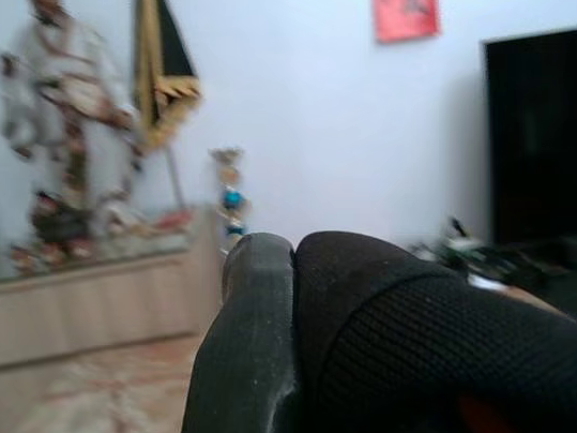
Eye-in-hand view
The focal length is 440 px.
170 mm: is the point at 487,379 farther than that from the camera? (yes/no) no
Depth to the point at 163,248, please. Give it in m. 0.901
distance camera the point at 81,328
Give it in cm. 87.0
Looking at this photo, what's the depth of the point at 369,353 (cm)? 8.6
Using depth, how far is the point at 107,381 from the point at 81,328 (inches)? 7.2
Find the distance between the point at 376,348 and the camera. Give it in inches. 3.4
